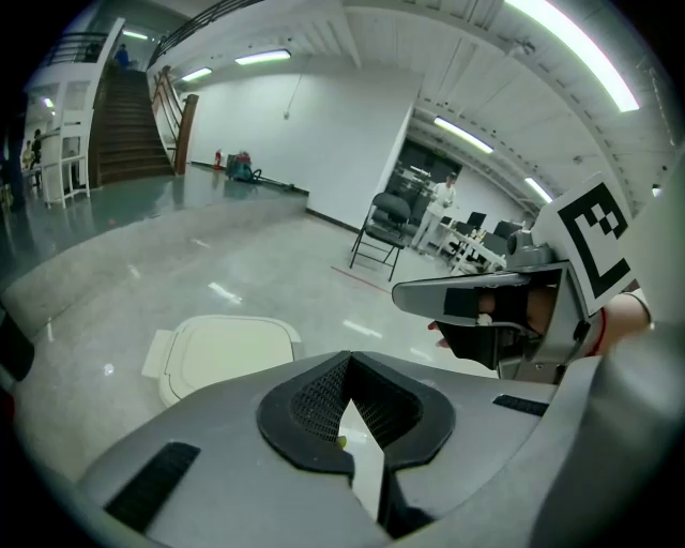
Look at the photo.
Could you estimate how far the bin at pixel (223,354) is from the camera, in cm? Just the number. 23.7
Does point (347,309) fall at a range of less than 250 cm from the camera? Yes
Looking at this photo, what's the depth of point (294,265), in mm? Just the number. 1255
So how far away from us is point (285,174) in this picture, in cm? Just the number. 258.9
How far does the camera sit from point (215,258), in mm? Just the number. 964
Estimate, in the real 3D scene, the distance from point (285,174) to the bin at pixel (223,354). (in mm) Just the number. 3157
